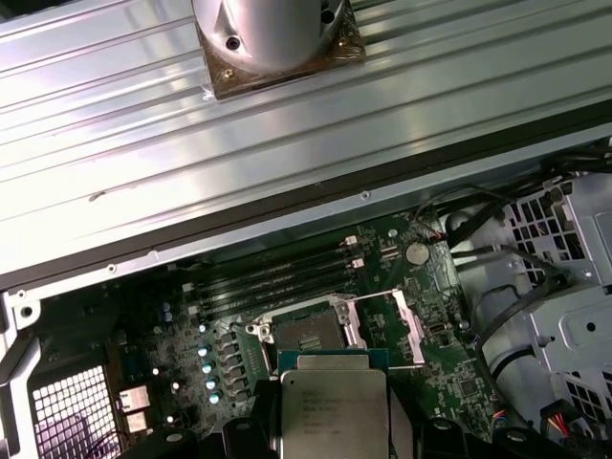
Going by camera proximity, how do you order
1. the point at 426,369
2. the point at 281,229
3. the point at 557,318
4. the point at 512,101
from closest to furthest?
1. the point at 281,229
2. the point at 557,318
3. the point at 426,369
4. the point at 512,101

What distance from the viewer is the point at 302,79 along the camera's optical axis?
38.3 centimetres

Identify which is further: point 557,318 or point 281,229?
point 557,318

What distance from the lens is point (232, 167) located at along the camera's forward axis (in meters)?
0.375

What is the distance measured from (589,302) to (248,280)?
0.846 feet

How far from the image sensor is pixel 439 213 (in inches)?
14.06

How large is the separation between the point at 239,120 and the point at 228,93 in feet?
0.097

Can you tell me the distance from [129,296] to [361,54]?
0.322 m

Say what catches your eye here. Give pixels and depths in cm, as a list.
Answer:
- cpu cover [409,330]: 33.1 cm

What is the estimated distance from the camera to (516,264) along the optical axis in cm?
34.4

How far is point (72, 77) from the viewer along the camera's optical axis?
15.34 inches

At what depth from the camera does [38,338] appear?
210 mm

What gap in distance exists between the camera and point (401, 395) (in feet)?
0.436

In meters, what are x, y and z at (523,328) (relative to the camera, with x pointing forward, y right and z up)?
(0.341, 0.198, -0.085)

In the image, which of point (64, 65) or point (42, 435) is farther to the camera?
point (64, 65)

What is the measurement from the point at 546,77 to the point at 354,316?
304 millimetres

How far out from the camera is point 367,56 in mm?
383

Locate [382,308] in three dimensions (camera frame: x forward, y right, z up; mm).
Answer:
(335, 68, -65)
